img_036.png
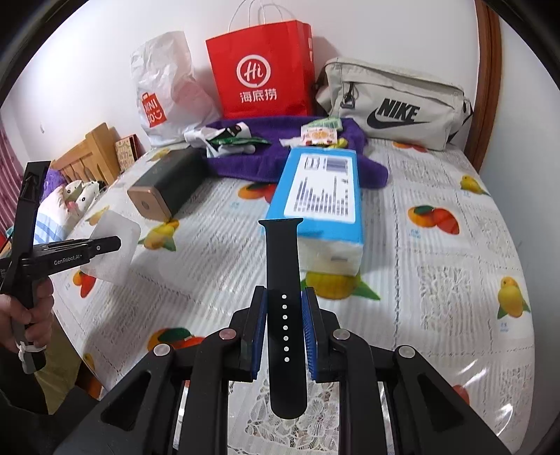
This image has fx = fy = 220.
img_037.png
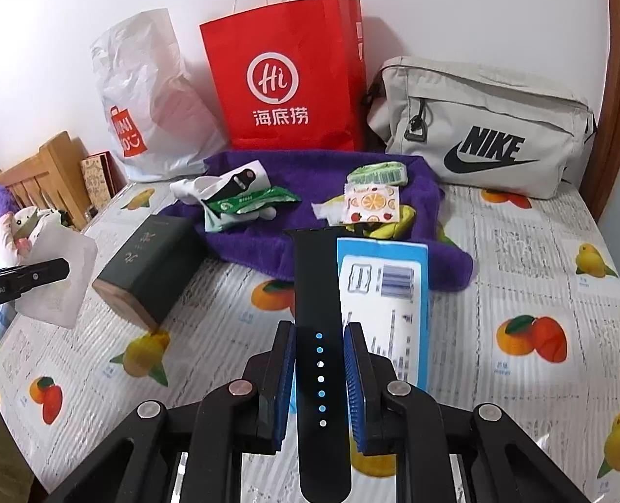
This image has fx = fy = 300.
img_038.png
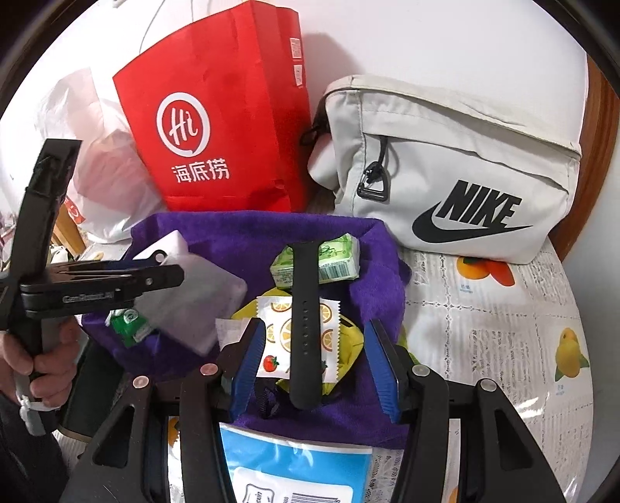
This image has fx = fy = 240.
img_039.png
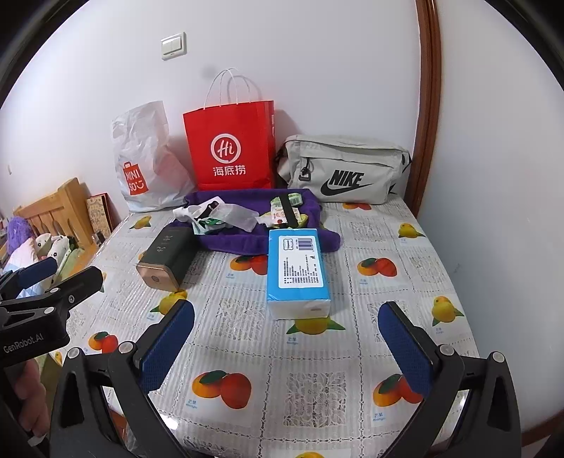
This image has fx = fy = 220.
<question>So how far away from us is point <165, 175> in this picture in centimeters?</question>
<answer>52.2 cm.</answer>
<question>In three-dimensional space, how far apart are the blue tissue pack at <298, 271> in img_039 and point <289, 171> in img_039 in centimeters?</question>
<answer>35.7 cm.</answer>
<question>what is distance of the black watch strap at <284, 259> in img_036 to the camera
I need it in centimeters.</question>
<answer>13.8 cm.</answer>
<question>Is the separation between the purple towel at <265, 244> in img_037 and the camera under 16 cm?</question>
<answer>Nope.</answer>
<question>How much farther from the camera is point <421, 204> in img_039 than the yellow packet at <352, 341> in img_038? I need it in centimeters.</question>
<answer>52.3 cm.</answer>
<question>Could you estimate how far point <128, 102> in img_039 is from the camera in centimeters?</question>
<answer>50.7 cm.</answer>
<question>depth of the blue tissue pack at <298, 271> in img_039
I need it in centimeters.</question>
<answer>32.3 cm.</answer>
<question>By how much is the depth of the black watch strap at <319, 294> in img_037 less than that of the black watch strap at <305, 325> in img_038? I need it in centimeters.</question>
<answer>2.6 cm.</answer>
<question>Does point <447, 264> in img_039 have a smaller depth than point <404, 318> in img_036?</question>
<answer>Nope.</answer>
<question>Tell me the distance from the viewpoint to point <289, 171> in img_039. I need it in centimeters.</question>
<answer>58.8 cm.</answer>
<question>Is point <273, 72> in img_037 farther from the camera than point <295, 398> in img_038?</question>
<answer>Yep.</answer>
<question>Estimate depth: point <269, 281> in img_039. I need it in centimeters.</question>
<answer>31.2 cm.</answer>
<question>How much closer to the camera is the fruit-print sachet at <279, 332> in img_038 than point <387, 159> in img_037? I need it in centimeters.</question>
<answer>25.3 cm.</answer>
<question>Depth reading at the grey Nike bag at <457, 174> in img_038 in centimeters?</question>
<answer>17.9 cm.</answer>
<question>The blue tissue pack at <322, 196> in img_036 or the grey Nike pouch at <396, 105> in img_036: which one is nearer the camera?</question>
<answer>The blue tissue pack.</answer>
